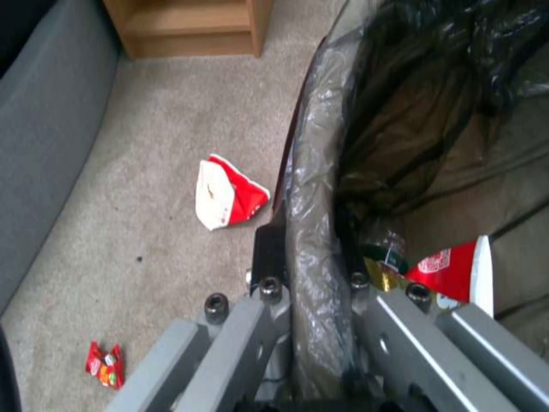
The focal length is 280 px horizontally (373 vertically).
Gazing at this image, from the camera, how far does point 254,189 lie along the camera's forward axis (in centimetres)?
53.1

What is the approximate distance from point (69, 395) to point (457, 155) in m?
0.560

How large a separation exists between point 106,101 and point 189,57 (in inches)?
9.40

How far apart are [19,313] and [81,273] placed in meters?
0.111

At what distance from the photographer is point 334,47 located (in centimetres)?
12.2

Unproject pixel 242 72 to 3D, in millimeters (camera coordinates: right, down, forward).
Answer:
(-81, -274, 749)

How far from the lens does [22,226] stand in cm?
51.6

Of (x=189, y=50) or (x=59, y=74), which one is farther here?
(x=189, y=50)

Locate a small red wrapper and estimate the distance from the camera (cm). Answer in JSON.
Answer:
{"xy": [104, 365], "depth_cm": 43.6}

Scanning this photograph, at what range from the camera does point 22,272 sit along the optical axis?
521 mm

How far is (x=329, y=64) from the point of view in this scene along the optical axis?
11.9 cm

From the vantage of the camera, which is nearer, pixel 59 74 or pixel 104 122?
pixel 59 74

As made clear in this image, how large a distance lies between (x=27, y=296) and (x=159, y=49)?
57.6 cm

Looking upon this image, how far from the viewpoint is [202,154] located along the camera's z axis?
2.056ft

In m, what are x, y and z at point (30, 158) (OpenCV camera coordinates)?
(-0.458, -0.073, 0.522)

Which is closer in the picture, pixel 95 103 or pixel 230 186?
pixel 230 186

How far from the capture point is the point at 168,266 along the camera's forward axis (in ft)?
1.659

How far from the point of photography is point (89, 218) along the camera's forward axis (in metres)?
0.575
